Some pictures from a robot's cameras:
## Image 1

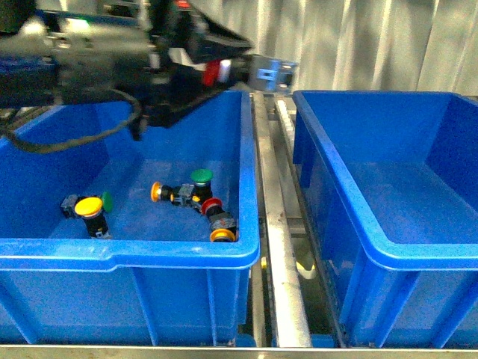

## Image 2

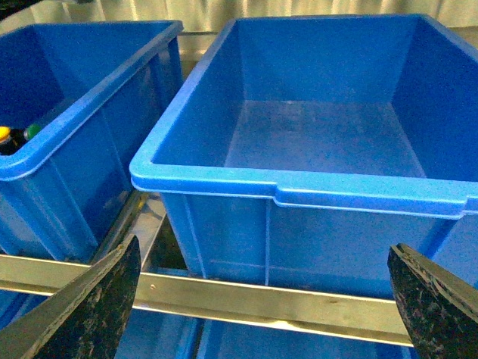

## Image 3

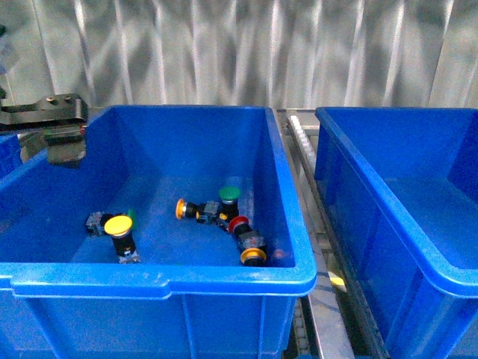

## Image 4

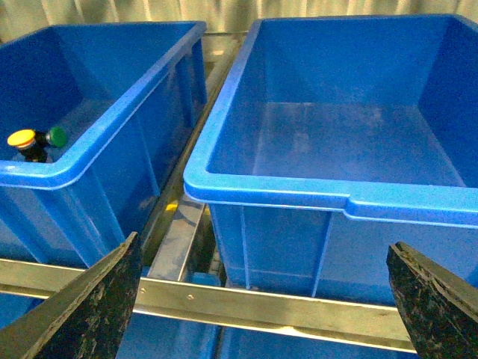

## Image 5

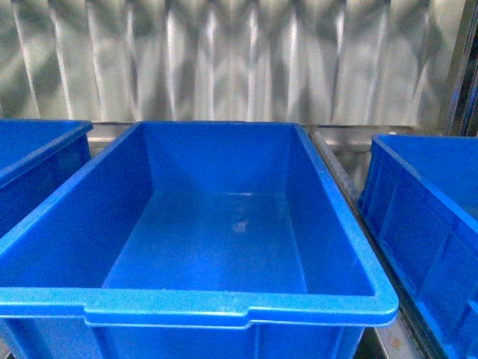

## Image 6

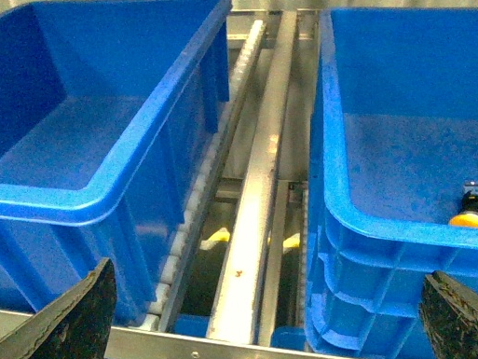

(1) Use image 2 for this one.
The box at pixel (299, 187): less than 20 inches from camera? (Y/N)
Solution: Y
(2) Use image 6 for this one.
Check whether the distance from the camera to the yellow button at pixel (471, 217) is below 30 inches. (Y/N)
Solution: Y
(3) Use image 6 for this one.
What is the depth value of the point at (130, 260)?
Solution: 11.9 inches
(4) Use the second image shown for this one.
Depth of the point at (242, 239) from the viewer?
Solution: 10.8 inches
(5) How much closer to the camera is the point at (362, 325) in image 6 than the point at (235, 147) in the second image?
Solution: 10.6 inches
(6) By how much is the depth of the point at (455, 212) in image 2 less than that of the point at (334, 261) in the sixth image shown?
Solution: 2.3 inches
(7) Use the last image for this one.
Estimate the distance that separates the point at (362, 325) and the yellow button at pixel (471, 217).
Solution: 8.2 inches
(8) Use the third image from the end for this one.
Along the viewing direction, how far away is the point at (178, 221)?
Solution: 14.9 inches
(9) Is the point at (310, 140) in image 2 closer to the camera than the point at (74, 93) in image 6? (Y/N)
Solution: Y
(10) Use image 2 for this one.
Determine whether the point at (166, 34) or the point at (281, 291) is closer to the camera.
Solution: the point at (281, 291)
